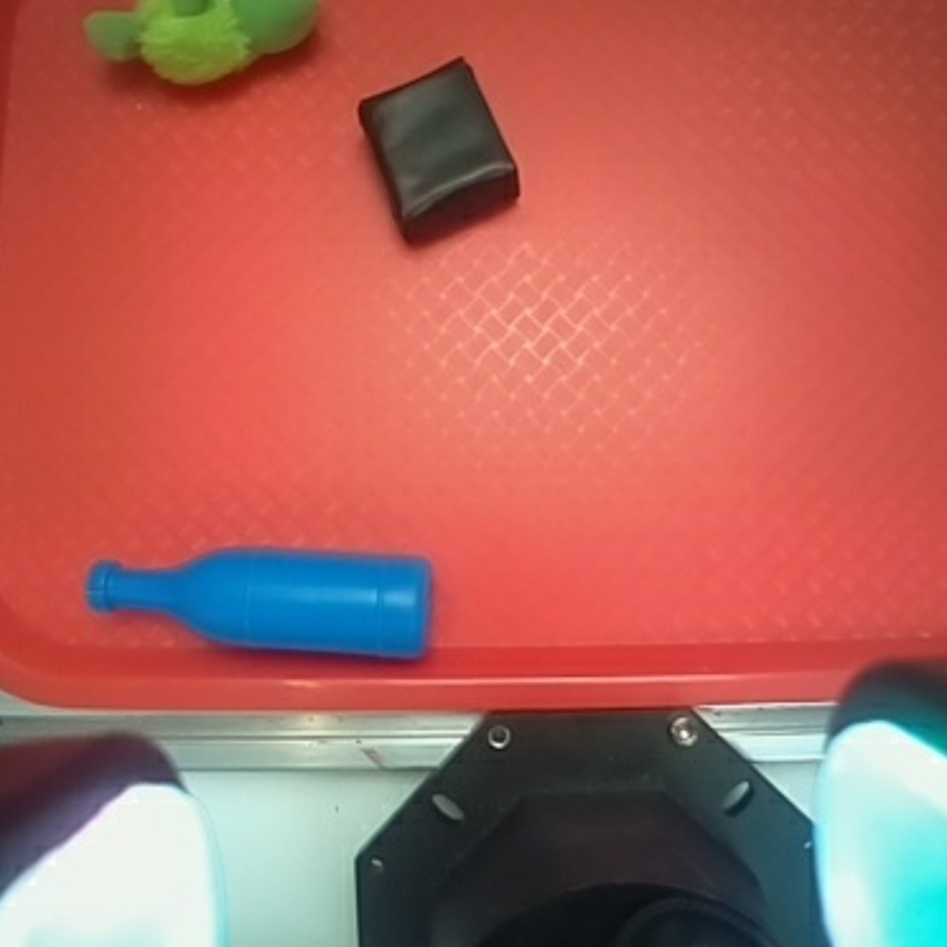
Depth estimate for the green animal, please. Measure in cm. Estimated at 28.9 cm.
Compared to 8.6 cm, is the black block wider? No
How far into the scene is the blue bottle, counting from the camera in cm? The camera is 27.4 cm from the blue bottle.
